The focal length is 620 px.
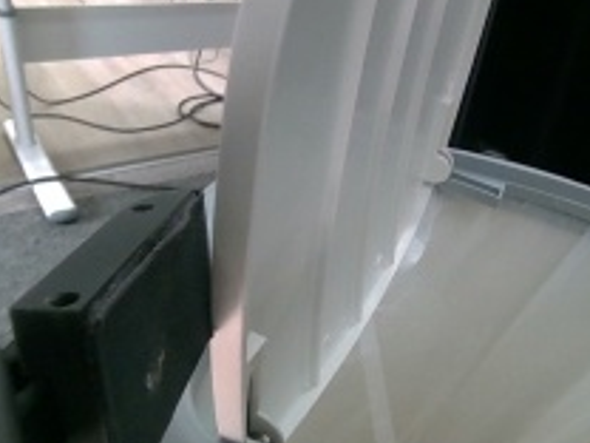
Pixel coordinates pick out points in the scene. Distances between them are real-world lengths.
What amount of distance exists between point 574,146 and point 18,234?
1.362m

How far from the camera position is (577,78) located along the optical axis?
4.731 ft

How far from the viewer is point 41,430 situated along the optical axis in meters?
0.075

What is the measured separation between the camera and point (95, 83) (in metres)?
2.191

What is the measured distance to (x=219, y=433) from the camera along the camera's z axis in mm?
126

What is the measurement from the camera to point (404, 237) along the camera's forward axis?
0.770 ft

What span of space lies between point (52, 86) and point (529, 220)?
212.7 cm

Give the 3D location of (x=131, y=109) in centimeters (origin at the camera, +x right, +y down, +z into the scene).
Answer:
(-50.8, -35.8, 209.5)

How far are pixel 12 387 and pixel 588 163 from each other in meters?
1.610

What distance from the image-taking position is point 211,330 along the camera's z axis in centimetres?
10.4

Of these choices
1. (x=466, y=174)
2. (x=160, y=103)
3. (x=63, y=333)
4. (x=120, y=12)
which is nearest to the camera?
(x=63, y=333)

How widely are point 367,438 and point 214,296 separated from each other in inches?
8.52

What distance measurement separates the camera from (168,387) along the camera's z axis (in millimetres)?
91

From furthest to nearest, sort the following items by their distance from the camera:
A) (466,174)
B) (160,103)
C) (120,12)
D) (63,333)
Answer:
(160,103), (120,12), (466,174), (63,333)

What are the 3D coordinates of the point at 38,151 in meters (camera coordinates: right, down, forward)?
(-0.662, -0.182, 1.758)

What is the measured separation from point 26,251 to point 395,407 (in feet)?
4.482

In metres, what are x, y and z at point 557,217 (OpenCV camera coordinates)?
(0.108, -0.002, 0.240)

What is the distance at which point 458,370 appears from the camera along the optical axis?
27.5cm

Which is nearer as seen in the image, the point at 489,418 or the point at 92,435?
the point at 92,435

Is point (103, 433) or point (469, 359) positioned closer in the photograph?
point (103, 433)

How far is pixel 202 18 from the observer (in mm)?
1909

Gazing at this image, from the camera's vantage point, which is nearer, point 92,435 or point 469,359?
point 92,435

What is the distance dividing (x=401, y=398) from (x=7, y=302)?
1249 millimetres
